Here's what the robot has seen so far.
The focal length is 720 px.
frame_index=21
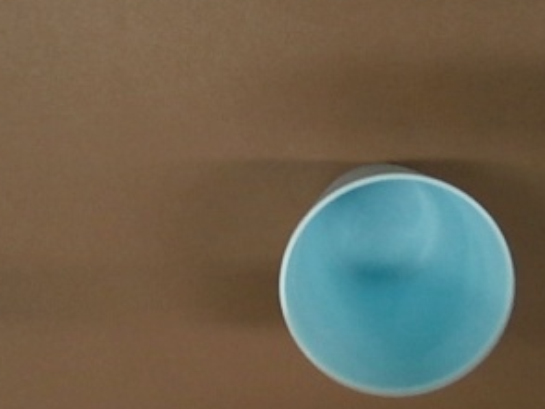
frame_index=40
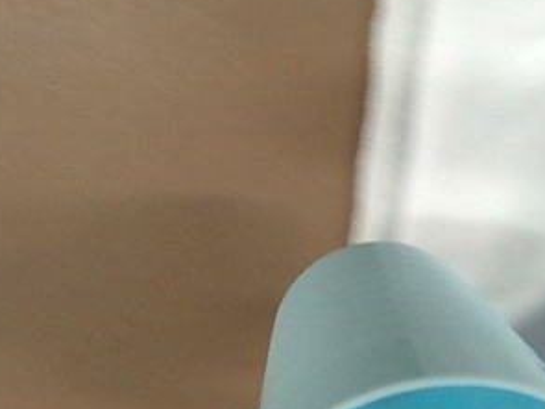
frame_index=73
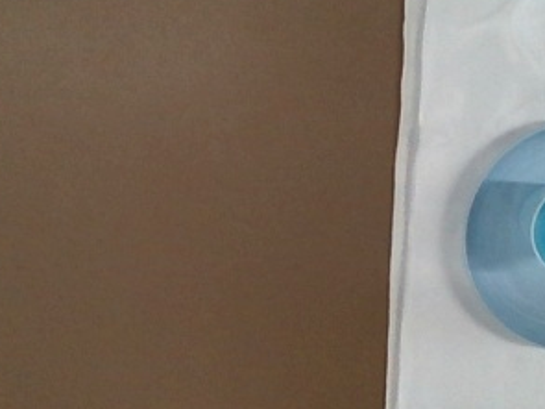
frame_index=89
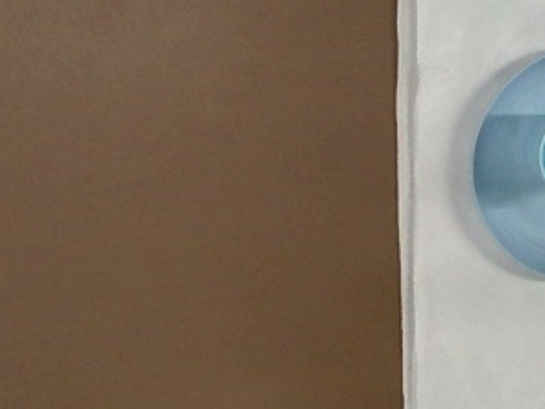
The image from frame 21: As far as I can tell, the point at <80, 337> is 0.328 meters from the camera.
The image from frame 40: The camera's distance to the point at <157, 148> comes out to 0.261 meters.
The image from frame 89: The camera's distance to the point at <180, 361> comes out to 0.644 meters.
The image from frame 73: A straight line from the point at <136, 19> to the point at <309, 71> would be 0.153 meters long.
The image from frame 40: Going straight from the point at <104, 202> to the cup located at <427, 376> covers 0.173 meters.
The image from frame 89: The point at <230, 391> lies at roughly 0.645 meters from the camera.
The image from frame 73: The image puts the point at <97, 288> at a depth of 0.642 meters.
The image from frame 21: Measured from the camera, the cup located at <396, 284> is 0.314 meters away.
